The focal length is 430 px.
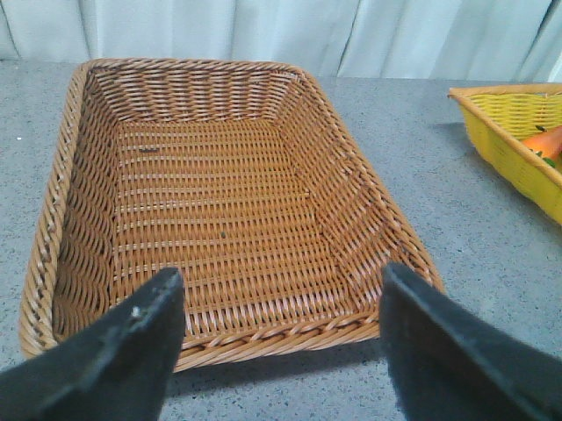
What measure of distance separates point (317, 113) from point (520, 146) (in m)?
0.205

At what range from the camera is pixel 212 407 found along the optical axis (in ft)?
0.861

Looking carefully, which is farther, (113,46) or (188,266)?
(113,46)

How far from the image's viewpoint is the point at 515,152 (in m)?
0.444

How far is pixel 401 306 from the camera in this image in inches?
3.84

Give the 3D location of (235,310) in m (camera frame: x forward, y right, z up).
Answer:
(0.298, -0.032, -0.081)

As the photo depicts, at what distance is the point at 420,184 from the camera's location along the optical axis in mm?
476

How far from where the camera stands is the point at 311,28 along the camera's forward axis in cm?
58.5

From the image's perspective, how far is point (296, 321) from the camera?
0.299 meters

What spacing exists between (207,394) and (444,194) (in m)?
0.323

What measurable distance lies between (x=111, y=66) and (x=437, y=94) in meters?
0.473

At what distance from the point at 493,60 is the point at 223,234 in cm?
61.4

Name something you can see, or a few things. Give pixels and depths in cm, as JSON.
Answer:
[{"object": "brown basket", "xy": [80, 238], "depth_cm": 28.7}]

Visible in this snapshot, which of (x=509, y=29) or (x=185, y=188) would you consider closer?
(x=185, y=188)

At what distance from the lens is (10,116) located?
443 mm

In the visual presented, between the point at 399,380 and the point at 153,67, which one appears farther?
the point at 153,67

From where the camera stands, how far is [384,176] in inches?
18.75

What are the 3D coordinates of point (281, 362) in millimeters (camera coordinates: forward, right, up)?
(290, 0, -113)
